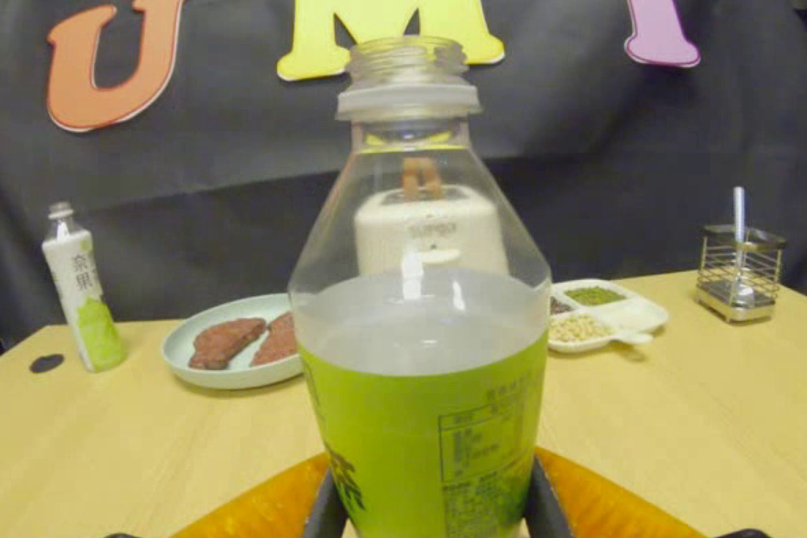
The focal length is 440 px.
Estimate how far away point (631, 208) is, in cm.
61.6
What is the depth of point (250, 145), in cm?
52.9
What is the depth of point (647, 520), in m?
0.085
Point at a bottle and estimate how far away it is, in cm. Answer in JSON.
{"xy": [417, 291], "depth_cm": 8.8}
